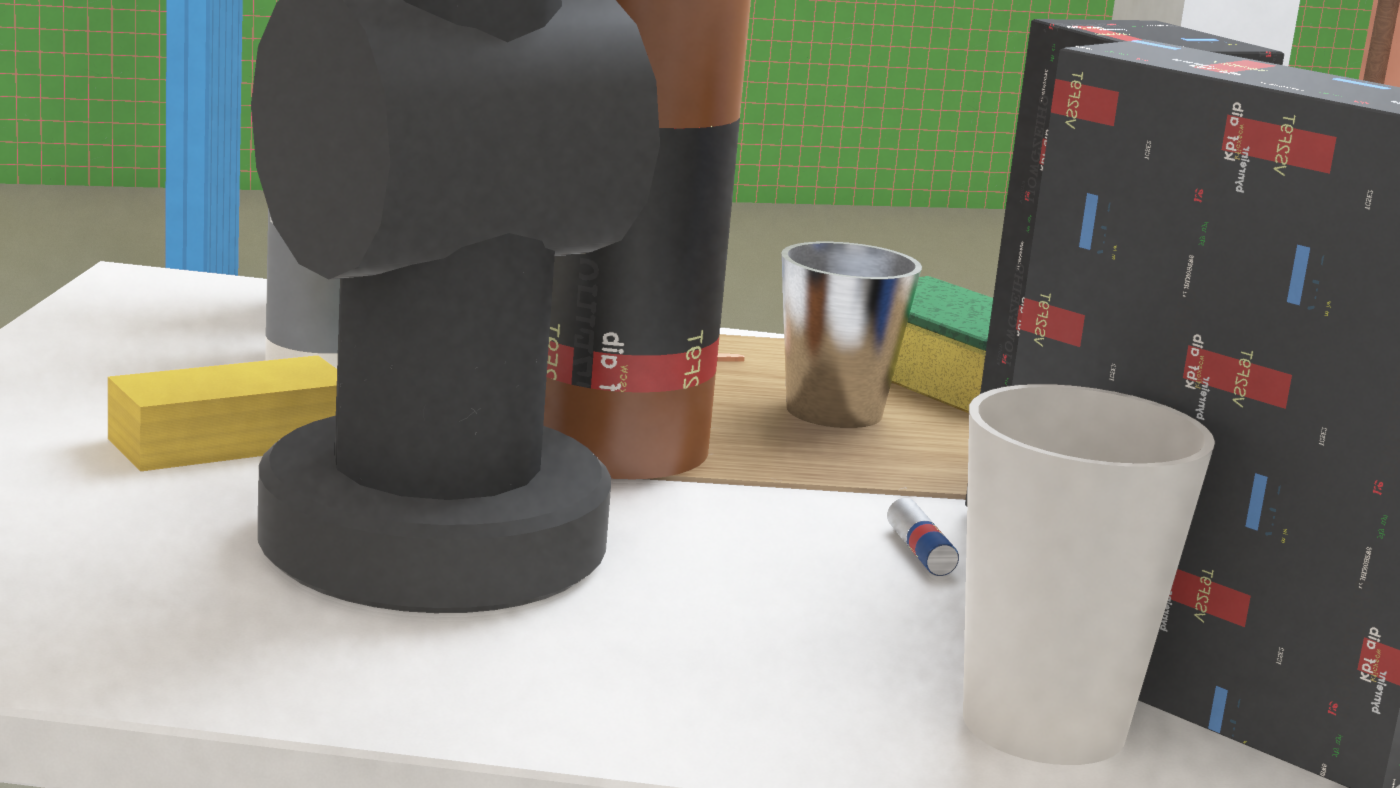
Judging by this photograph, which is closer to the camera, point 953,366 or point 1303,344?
point 1303,344

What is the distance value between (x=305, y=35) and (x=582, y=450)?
0.668 ft

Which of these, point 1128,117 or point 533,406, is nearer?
point 1128,117

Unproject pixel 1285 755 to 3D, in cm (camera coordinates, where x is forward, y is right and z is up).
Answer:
(69.1, 19.9, -12.3)

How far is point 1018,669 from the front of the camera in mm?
667

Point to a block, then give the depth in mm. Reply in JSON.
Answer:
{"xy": [216, 410], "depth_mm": 862}

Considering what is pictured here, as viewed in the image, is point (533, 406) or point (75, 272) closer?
point (533, 406)

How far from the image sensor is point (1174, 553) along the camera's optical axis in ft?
2.159

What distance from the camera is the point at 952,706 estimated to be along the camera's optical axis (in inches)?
27.95

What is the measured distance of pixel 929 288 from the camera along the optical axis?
1.080 metres

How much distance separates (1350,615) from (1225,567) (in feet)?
0.150

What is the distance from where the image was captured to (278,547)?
76.0 cm

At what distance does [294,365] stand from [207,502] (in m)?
0.104

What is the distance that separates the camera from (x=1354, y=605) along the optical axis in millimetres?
664

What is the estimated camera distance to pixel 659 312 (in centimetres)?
86.4

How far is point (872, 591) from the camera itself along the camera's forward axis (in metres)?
0.799

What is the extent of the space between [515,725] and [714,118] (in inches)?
11.63

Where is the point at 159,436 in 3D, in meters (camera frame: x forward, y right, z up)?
(0.852, -0.226, -0.018)
